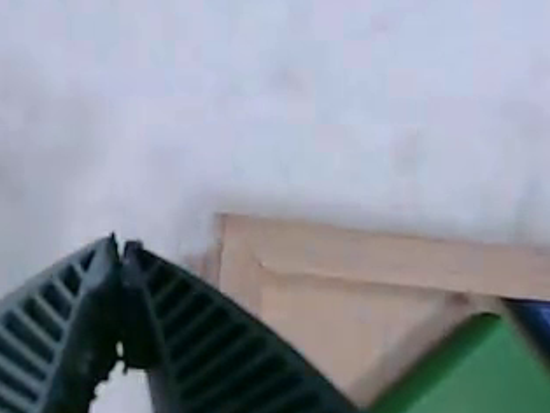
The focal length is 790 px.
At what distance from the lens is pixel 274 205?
0.146 m

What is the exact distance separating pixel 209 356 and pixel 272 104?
58 mm

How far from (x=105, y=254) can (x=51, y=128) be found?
0.093ft

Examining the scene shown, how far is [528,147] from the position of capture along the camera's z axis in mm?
163

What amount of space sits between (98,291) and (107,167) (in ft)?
0.102

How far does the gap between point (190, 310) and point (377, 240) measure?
5.0 cm

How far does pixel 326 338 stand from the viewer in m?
0.148

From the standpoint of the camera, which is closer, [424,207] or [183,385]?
[183,385]

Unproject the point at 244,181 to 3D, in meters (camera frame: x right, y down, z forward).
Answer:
(-0.005, -0.004, 0.144)

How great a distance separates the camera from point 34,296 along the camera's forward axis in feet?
0.346

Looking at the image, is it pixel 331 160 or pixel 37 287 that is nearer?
pixel 37 287

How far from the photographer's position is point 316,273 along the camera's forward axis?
0.144 metres

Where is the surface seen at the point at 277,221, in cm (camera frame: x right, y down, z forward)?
(0.0, 0.3, 14.2)

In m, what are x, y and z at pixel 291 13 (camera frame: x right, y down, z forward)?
(0.003, -0.035, 0.145)

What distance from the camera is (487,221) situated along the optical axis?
0.527 feet

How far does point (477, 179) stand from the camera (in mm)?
159

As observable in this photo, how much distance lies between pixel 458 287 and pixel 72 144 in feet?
0.241

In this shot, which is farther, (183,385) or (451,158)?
(451,158)

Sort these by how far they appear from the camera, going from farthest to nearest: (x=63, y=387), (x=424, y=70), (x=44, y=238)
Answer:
(x=424, y=70) > (x=44, y=238) > (x=63, y=387)

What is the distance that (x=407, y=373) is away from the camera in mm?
153

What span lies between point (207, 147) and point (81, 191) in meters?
0.024

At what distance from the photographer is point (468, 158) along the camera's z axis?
0.520 feet

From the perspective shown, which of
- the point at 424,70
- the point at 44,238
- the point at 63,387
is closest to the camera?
the point at 63,387
